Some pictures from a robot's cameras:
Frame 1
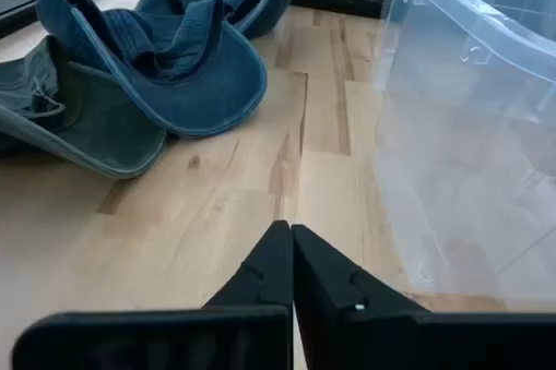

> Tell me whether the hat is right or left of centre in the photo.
Left.
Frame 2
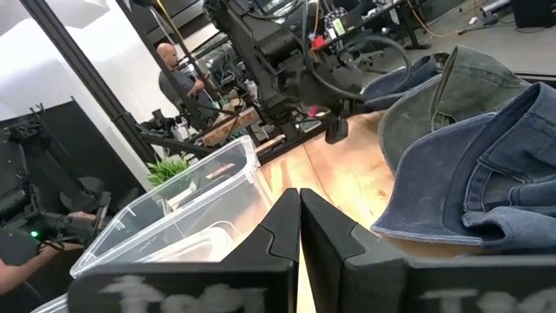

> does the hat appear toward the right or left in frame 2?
Right.
